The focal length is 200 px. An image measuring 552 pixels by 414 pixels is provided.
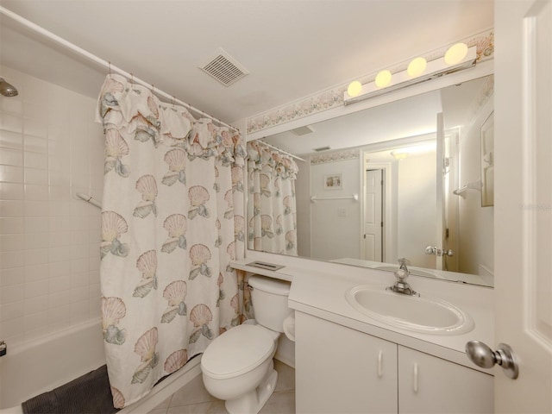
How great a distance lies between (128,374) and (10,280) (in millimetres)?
1004

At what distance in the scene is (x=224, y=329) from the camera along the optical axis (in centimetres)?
169

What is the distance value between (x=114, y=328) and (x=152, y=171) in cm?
92

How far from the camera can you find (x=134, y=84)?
1192 mm

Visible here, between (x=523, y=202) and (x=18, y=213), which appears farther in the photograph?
(x=18, y=213)

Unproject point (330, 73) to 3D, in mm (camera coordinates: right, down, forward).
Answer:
(359, -872, 1283)

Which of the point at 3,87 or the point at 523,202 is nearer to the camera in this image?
the point at 523,202

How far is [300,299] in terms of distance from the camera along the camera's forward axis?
1.02m

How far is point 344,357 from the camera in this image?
2.85 ft

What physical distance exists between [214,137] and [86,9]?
0.87 meters

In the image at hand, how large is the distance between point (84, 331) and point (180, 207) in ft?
4.07

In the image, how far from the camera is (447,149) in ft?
3.59

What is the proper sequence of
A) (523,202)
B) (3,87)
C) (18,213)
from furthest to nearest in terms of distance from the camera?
(18,213) > (3,87) > (523,202)

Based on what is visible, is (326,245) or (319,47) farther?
(326,245)

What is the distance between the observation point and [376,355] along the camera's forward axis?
2.59 feet

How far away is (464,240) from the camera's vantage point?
3.53 feet

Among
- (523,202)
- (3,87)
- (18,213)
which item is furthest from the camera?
(18,213)

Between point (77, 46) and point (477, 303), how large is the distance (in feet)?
7.86

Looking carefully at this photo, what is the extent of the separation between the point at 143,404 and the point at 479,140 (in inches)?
93.7

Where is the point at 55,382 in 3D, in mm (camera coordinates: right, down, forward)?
(-1514, 1206, 1347)

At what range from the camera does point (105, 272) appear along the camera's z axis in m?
1.06

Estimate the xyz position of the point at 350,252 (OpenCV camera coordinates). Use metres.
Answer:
(0.52, 0.32, 1.38)

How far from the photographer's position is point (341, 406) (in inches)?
34.7
